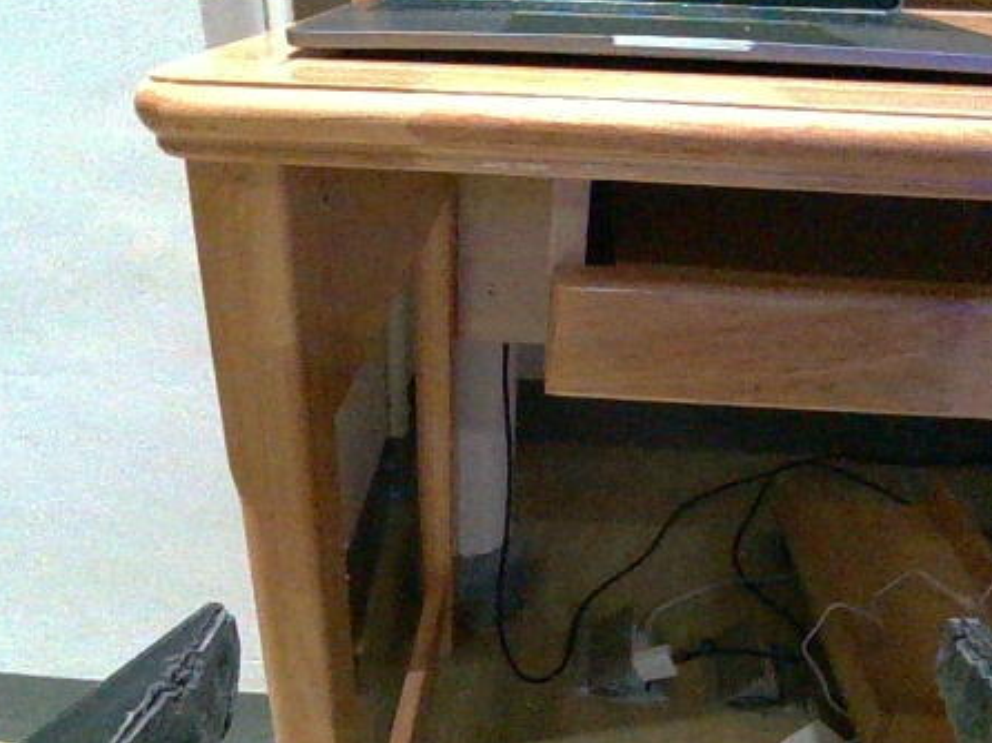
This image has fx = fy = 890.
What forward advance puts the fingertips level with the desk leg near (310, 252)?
0.264 metres

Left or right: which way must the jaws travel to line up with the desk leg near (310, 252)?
left

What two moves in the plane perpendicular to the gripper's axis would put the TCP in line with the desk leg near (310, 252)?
left 0.086 metres, down 0.034 metres

